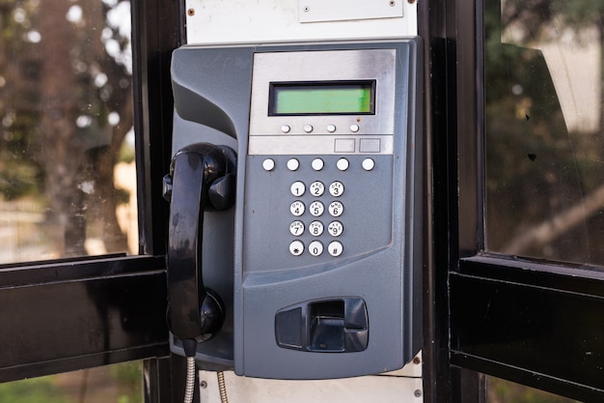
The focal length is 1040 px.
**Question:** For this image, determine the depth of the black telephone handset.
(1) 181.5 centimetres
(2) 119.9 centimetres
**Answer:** (2)

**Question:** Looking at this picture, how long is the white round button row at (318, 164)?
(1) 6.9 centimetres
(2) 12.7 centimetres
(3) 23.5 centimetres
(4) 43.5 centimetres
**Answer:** (2)

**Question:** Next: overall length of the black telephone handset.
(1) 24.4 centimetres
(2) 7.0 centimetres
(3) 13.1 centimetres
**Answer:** (1)

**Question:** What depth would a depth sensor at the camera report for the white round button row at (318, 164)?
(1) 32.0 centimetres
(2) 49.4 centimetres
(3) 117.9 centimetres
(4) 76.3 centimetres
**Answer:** (3)

